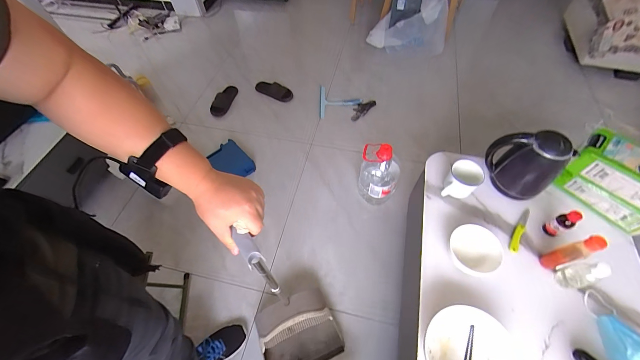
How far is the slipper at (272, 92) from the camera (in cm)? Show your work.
Edges: (257, 83), (292, 98)
Real size across the line of sight ~ 23.6 cm
Size in pixels = sqrt((292 - 257)**2 + (98 - 83)**2) = 38 px
Focal length ~ 280 px
Depth = focal length * real size / size in pixels = 280 * 23.6 / 38 = 173.9 cm
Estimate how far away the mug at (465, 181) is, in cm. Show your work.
Edges: (445, 179), (485, 178)
Real size across the line of sight ~ 12.4 cm
Size in pixels = sqrt((485 - 445)**2 + (179 - 178)**2) = 40 px
Depth = focal length * real size / size in pixels = 280 * 12.4 / 40 = 86.8 cm
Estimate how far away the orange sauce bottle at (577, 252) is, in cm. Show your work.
Edges: (540, 264), (606, 239)
Real size across the line of sight ~ 18.0 cm
Size in pixels = sqrt((606 - 540)**2 + (264 - 239)**2) = 71 px
Depth = focal length * real size / size in pixels = 280 * 18.0 / 71 = 71.0 cm
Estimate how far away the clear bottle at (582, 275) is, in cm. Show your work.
Edges: (553, 275), (611, 275)
Real size across the line of sight ~ 14.5 cm
Size in pixels = 611 - 553 = 58 px
Depth = focal length * real size / size in pixels = 280 * 14.5 / 58 = 70.0 cm
